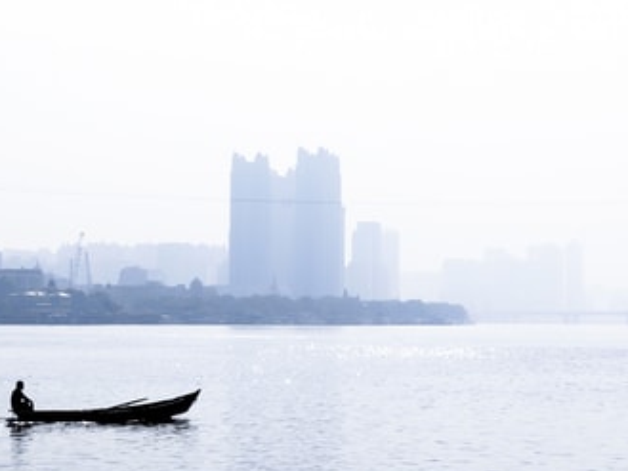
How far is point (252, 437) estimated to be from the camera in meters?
70.8

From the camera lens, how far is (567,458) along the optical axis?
197 feet

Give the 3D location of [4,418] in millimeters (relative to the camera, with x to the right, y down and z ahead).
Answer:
(-15725, 9320, 76909)

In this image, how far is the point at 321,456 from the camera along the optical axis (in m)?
61.0

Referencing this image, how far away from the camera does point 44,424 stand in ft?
247

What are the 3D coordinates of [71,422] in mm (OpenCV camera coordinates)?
(-12068, 9312, 75327)

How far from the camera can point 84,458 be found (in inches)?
2353

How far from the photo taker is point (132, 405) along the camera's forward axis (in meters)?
73.0

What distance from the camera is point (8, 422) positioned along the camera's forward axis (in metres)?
72.3

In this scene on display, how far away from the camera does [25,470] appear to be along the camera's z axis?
55.1m

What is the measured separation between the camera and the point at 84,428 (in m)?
75.0
